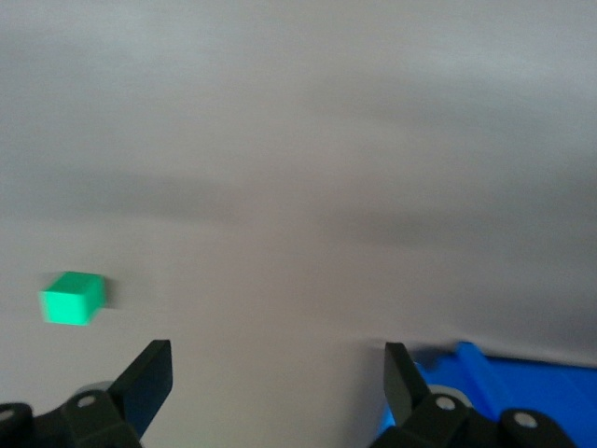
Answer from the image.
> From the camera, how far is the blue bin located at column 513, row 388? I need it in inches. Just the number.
13.6
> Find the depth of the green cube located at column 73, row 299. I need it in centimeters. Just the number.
32.2
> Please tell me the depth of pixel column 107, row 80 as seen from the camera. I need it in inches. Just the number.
10.8
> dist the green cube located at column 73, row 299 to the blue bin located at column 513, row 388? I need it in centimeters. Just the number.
42.0
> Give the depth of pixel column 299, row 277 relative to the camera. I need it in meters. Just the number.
0.343
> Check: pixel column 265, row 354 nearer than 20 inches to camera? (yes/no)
Yes.
